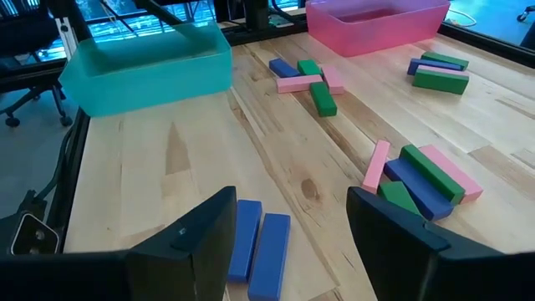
[request] Give the along-axis distance from the fingertip plane to the pink block @ (474, 191). (Unit: inches) Return JSON.
[reply] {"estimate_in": 5.3}
[request] Give the along-axis distance from the fingertip plane to the small green block @ (393, 191). (Unit: inches) Return JSON.
[reply] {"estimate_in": 5.6}
[request] Do we move right or left to line up with the pink block @ (474, 191)? Return JSON.
[reply] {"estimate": "right"}
[request] If I wanted my jaws lined up with the small green block @ (393, 191), how far would I slide sideways? (Unit: inches) Return JSON. Use signs: + is left.
[reply] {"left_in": -4.3}
